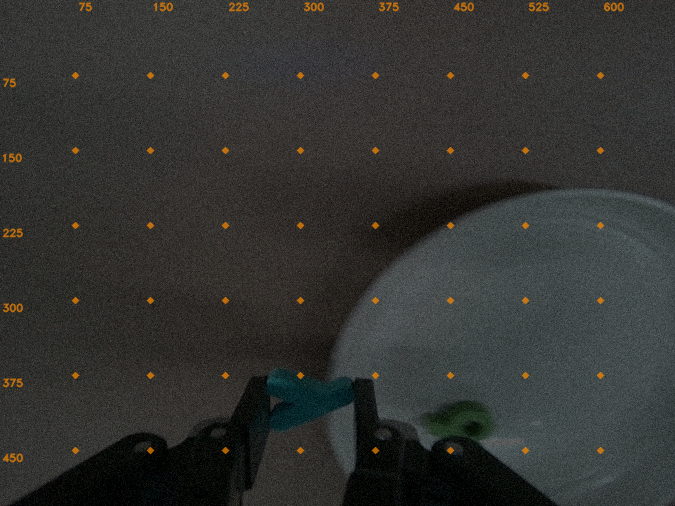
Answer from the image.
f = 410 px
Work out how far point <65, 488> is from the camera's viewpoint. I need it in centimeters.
about 9.4 cm
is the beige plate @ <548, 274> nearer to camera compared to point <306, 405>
no
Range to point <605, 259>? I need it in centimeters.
about 18.5 cm
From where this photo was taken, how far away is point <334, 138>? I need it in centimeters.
about 17.5 cm
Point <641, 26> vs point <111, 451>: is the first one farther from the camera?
yes
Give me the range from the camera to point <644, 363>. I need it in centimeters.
about 20.4 cm
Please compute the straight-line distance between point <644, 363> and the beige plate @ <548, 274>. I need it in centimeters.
about 7.4 cm
